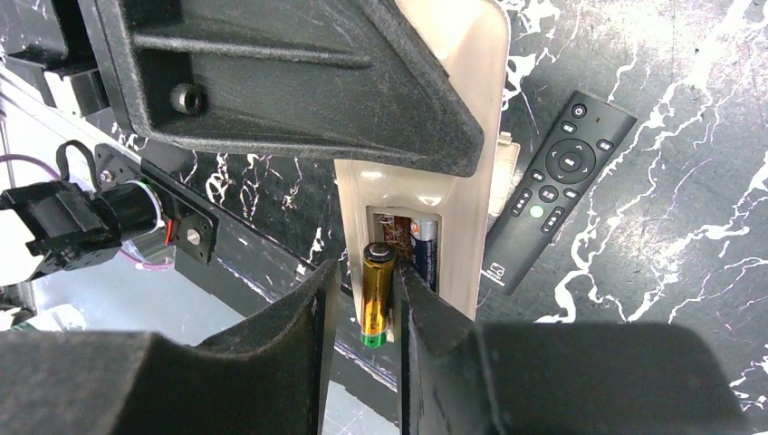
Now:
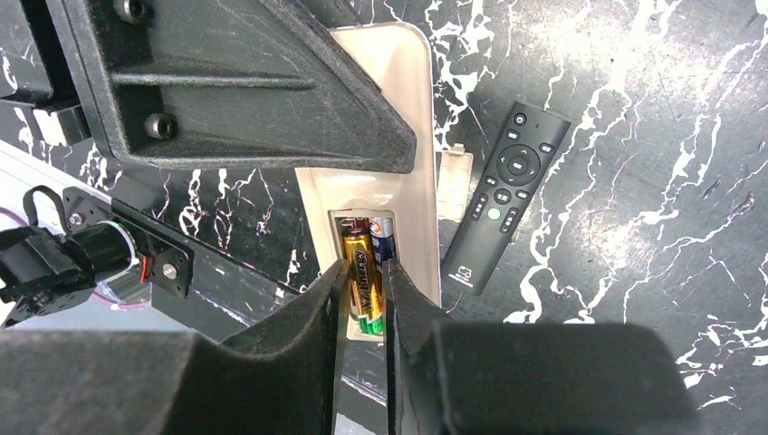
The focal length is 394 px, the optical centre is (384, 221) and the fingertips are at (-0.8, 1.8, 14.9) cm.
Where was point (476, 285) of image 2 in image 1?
[508, 285]
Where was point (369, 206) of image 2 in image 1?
[414, 206]
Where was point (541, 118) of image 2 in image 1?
[603, 111]
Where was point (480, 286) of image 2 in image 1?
[512, 286]
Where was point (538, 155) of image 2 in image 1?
[594, 152]
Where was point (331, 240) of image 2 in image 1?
[365, 236]
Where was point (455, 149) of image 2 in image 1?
[501, 137]
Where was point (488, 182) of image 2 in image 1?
[534, 177]
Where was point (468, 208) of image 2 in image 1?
[508, 203]
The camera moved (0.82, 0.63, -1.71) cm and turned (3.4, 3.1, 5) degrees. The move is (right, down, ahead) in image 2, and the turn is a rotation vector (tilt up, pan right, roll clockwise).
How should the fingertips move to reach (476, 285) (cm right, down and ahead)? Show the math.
Same point in image 1: (508, 285)
Lens distortion: small
Without the rotation = (508, 285) rotated by (-3.4, -3.1, -5) degrees = (492, 298)
Disparity in x = 492 - 476 = 16 px
Pixels from centre = 492 - 384 = 108 px
Depth = (focal length * move right - pixels from centre * move ahead) / disparity = (394 * 0.82 - 108 * (-1.71)) / 16 = (323.08 - (-184.68)) / 16 = 507.76 / 16 = 31.7 cm
Right of the camera = (x - centre x) * depth / focal length = (476 - 384) * 31.7 / 394 = 7.4 cm
Down from the camera = (y - centre y) * depth / focal length = (285 - 221) * 31.7 / 394 = 5.1 cm
Offset = (right, down, depth) - fingertips = (7.4, 5.1, 31.7) - (-0.8, 1.8, 14.9) = (8.2, 3.3, 16.8) cm
Is that point where the fingertips would close? no
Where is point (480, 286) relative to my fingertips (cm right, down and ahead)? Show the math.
Same point in image 1: (512, 286)
Lens distortion: small
Without the rotation = (512, 286) rotated by (-3.4, -3.1, -5) degrees = (496, 299)
Disparity in x = 496 - 480 = 16 px
Pixels from centre = 496 - 384 = 112 px
Depth = (focal length * move right - pixels from centre * move ahead) / disparity = (394 * 0.82 - 112 * (-1.71)) / 16 = (323.08 - (-191.52)) / 16 = 514.6 / 16 = 32.2 cm
Right of the camera = (x - centre x) * depth / focal length = (480 - 384) * 32.2 / 394 = 7.8 cm
Down from the camera = (y - centre y) * depth / focal length = (286 - 221) * 32.2 / 394 = 5.3 cm
Offset = (right, down, depth) - fingertips = (7.8, 5.3, 32.2) - (-0.8, 1.8, 14.9) = (8.6, 3.5, 17.3) cm
Is that point where the fingertips would close? no
